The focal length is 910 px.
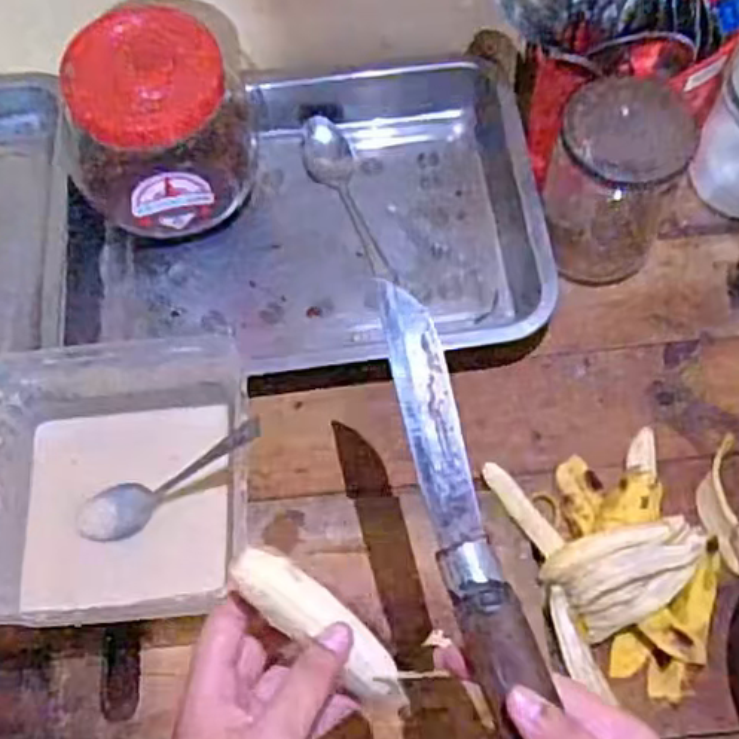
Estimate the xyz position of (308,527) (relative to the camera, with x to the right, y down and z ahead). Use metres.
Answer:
(-0.040, 0.102, 0.583)

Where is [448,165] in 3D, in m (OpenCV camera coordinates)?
(0.061, -0.159, 0.714)

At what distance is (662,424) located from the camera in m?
0.621

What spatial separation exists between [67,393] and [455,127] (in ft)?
1.202

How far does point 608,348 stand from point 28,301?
42.1 cm

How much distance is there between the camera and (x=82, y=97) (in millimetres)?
594

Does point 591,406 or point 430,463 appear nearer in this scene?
point 430,463

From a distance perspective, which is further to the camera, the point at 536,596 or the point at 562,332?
the point at 562,332

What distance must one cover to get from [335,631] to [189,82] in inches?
15.09

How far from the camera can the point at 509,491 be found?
59.0 centimetres

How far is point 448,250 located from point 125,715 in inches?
15.26

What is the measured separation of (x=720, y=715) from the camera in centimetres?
53.5

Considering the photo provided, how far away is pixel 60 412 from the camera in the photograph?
1.956 ft

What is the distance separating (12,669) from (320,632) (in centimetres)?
24.0

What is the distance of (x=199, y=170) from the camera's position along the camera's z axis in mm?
629

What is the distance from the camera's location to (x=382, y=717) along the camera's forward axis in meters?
0.528

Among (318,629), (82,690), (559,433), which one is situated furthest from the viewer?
(559,433)

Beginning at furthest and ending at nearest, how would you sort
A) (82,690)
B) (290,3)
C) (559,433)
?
(290,3)
(559,433)
(82,690)

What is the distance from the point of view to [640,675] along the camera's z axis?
0.546 meters

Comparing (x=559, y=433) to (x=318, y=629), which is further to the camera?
(x=559, y=433)

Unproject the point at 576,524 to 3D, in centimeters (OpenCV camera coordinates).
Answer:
(13.3, 10.0, 58.7)

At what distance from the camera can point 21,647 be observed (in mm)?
537

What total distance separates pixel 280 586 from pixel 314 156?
395mm
